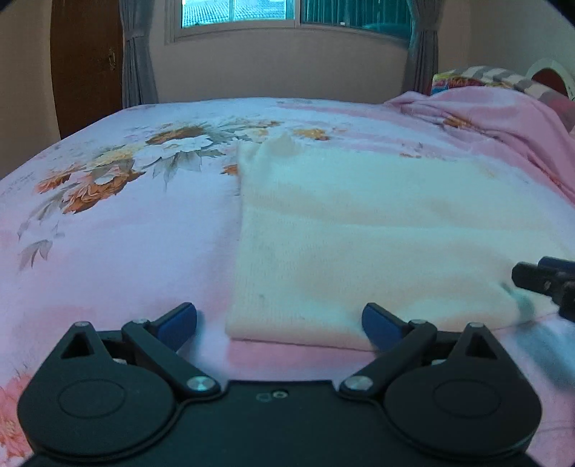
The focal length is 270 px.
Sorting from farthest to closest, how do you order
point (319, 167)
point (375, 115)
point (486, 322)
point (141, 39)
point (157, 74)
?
point (157, 74)
point (141, 39)
point (375, 115)
point (319, 167)
point (486, 322)

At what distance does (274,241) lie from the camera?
193mm

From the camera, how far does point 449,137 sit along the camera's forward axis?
53.7 centimetres

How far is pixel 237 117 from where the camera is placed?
0.57m

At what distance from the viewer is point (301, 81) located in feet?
4.71

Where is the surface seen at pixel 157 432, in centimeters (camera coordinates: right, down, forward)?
(-2.6, 3.9, 4.1)

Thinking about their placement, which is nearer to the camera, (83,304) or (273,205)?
(83,304)

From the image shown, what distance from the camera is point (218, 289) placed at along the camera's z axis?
15.5cm

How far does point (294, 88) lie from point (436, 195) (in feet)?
4.96

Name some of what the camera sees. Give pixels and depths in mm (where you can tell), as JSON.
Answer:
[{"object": "window", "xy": [287, 14]}, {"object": "cream knit garment", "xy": [377, 234], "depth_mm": 203}, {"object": "brown door", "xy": [86, 64], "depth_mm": 1264}, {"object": "bunched pink blanket", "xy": [503, 119]}, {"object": "pink floral bed sheet", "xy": [125, 223], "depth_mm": 212}]

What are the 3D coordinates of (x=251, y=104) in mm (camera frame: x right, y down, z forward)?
(-95, -436, 757)

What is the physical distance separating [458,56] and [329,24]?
91.8 cm

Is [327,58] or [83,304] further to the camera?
[327,58]

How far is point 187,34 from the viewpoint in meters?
1.27

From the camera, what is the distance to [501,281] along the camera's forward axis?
0.16 meters

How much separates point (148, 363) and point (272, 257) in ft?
0.39

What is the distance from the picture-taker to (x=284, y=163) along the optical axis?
310 millimetres

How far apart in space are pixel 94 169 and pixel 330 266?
387mm
